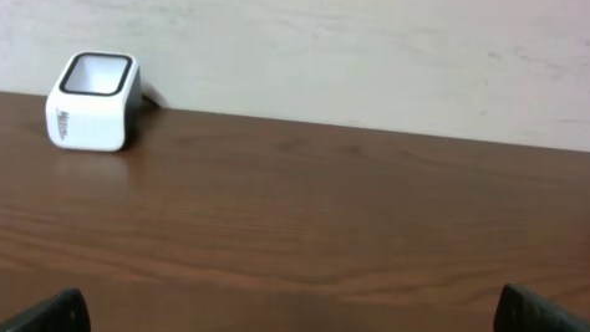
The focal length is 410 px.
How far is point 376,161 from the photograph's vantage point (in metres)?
0.527

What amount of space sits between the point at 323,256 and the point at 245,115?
313 millimetres

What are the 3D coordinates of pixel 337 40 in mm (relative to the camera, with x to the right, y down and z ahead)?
(58, -170, 555)

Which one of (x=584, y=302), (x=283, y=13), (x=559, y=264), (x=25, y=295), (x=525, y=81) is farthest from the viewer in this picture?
(x=525, y=81)

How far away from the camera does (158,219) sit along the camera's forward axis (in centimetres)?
37.6

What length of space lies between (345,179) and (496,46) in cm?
28.9

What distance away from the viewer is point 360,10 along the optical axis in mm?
537

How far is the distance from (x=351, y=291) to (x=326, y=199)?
131 mm

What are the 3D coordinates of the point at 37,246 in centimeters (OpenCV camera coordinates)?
(-21.4, 6.8, 32.8)

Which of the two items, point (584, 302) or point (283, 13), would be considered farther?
point (283, 13)

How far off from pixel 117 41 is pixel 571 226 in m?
0.609

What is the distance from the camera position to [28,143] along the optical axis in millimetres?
471

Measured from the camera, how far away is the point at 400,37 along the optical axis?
553 mm

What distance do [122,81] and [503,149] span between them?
53.3 cm

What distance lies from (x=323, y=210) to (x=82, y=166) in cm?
27.0

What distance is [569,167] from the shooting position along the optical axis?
1.873 feet

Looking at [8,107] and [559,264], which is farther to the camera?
[8,107]

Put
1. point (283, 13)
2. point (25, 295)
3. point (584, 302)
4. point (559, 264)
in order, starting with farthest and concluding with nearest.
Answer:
point (283, 13) → point (559, 264) → point (584, 302) → point (25, 295)

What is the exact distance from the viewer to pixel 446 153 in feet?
1.864

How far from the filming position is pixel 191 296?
11.82 inches

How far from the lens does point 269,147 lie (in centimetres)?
52.7

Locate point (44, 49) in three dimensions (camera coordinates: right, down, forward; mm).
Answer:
(-354, -165, 562)

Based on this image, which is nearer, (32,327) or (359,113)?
(32,327)
